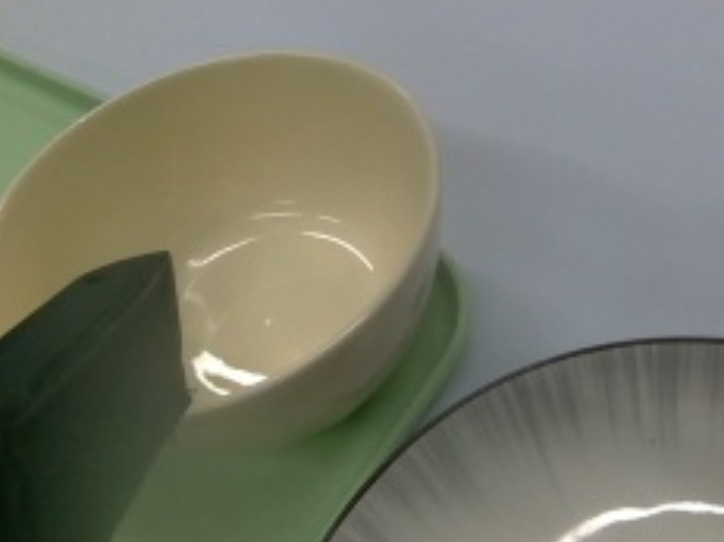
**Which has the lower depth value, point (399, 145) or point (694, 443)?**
point (694, 443)

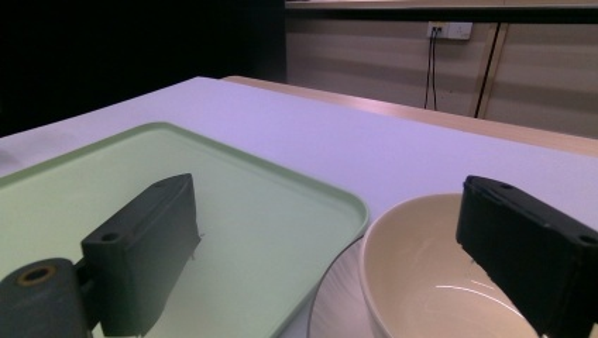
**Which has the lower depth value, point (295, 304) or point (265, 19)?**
point (295, 304)

